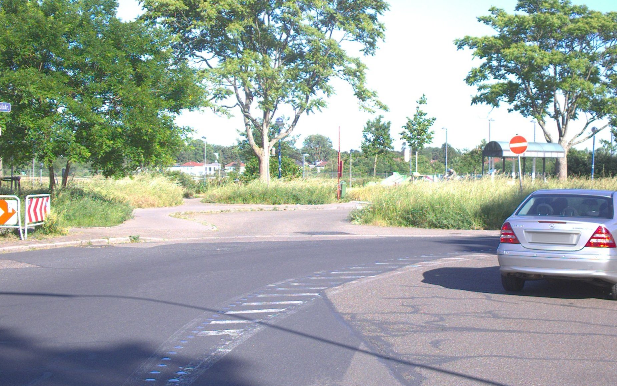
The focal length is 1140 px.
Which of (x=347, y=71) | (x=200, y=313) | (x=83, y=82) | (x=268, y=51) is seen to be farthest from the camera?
(x=268, y=51)

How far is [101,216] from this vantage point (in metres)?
30.6

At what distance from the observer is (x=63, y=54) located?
3096cm

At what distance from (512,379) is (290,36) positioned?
4735 cm

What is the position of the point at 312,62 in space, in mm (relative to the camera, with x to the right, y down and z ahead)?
(171, -6414, 56602)

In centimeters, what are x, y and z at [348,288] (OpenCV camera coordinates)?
(54, 128, 1541)

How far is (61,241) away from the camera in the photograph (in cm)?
2374

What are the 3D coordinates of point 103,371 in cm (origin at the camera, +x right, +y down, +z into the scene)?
(-158, 137, 884)

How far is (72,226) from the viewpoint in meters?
25.9

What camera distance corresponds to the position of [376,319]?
12.5 meters

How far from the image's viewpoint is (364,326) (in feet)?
39.2

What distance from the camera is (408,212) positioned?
37.9m

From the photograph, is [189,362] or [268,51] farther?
[268,51]

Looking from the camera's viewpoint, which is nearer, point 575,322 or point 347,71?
point 575,322

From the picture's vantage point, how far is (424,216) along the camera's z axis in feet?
120

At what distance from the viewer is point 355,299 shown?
14288 millimetres

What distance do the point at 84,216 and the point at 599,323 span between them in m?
19.6

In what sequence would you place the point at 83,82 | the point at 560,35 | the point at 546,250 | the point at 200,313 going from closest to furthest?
the point at 200,313, the point at 546,250, the point at 83,82, the point at 560,35

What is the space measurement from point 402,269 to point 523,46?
45192 millimetres

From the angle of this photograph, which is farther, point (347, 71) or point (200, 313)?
point (347, 71)

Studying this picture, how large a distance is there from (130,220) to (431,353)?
2173 centimetres

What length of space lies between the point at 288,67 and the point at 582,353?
41.5 meters

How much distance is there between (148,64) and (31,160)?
17.5ft
